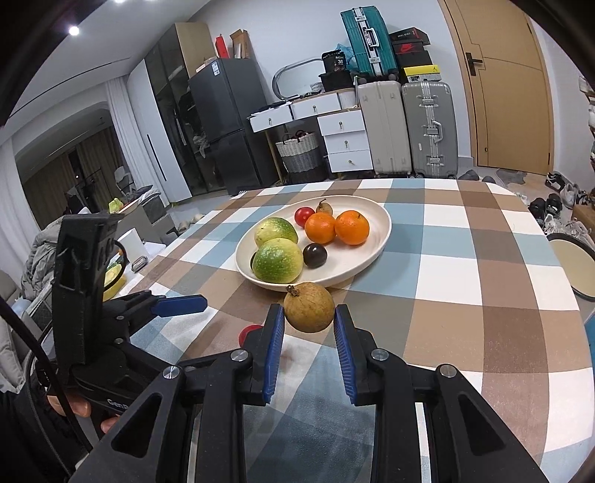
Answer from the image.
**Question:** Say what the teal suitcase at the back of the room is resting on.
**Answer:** The teal suitcase is on top of an upright grey suitcase.

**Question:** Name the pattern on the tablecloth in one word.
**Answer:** Checkered

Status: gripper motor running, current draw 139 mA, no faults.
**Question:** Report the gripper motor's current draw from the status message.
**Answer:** The gripper motor's current draw is 139 mA.

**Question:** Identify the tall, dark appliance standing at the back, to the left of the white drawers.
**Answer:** A refrigerator

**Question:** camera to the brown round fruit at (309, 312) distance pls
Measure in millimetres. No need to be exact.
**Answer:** It's roughly 112 millimetres from the lens.

